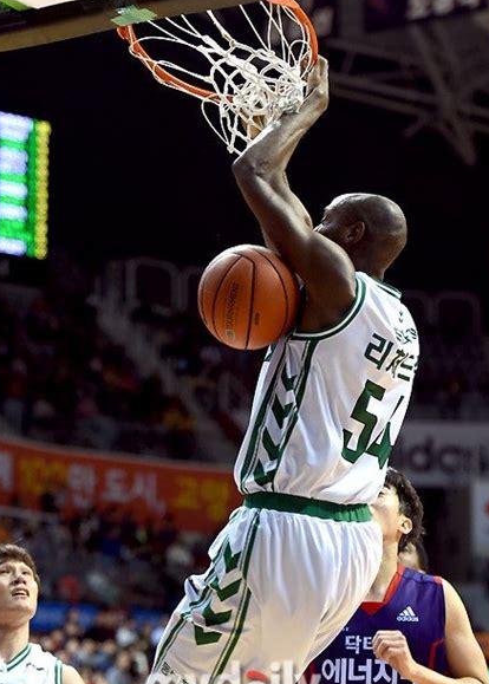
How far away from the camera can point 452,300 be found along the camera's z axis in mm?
24787

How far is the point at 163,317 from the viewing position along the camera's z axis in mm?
22773

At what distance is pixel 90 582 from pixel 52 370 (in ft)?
13.7

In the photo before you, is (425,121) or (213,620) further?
(425,121)

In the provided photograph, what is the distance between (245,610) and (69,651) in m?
9.60

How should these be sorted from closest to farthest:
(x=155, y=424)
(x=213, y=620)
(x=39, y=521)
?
(x=213, y=620), (x=39, y=521), (x=155, y=424)

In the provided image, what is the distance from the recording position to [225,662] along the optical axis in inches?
166

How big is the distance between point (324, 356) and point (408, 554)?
2125 mm

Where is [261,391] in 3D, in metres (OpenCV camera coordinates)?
(0.05, 0.15, 4.44)

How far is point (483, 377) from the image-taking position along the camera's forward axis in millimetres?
23878

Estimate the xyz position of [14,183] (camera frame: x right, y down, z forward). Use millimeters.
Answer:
(-2485, -1712, 15628)

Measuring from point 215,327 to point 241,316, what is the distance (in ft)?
0.41

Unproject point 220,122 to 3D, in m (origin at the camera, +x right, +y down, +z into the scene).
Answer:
(-0.09, -0.82, 5.40)

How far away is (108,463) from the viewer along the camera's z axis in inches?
749

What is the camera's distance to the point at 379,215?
14.8 feet

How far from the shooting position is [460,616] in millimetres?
5299

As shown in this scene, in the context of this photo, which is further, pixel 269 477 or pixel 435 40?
pixel 435 40

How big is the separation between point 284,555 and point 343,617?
0.29m

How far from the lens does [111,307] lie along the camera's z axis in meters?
22.3

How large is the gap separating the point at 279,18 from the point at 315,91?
35.8 inches

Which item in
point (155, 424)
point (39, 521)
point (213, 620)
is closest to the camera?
point (213, 620)

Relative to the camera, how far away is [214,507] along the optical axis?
1992 cm

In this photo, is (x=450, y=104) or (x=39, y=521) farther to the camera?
(x=450, y=104)
